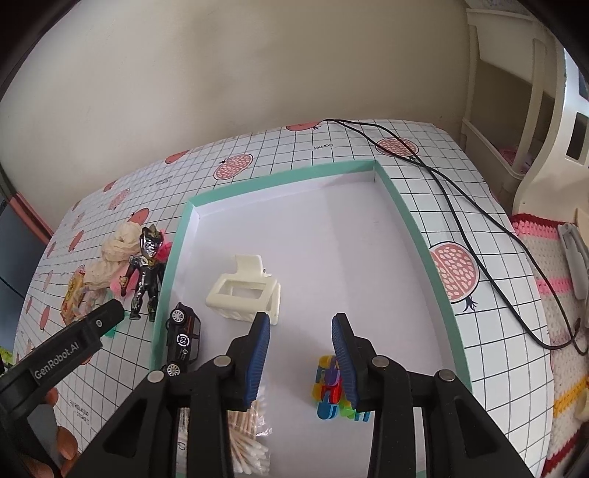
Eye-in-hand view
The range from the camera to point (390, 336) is 16 centimeters.
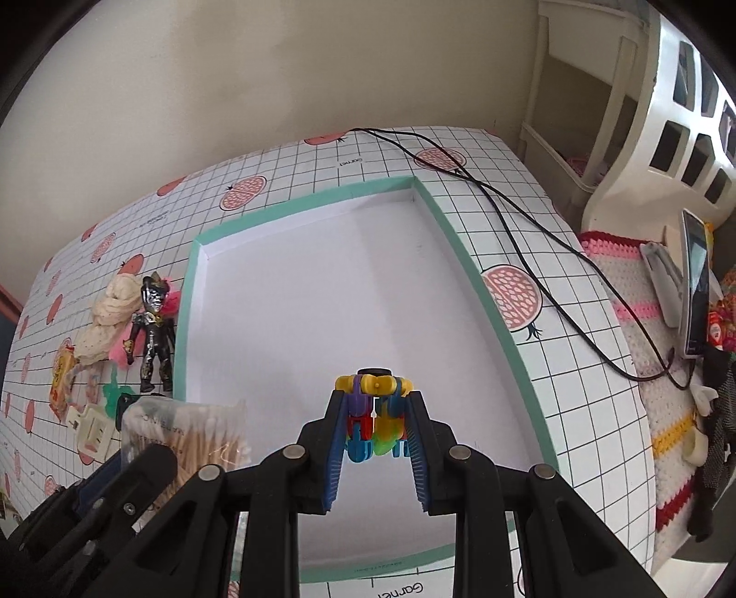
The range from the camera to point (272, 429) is 18 centimeters.
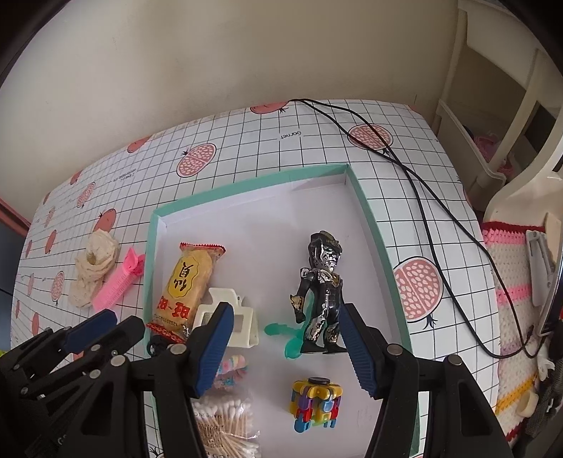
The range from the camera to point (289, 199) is 24 centimeters.
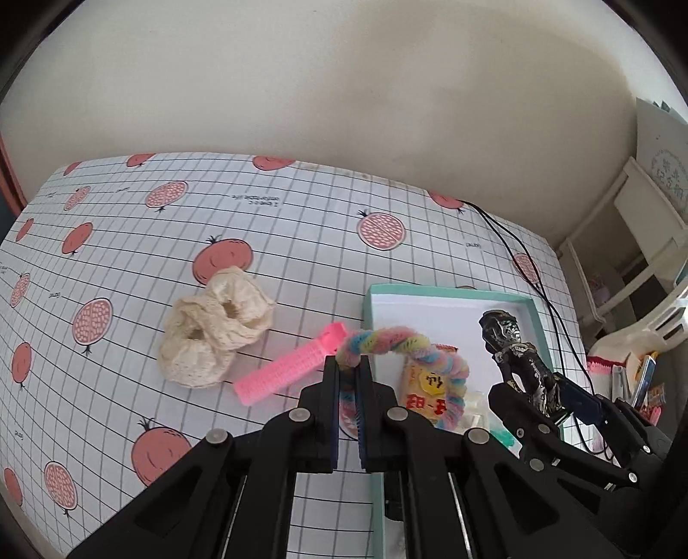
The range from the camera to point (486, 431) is 7 centimeters.
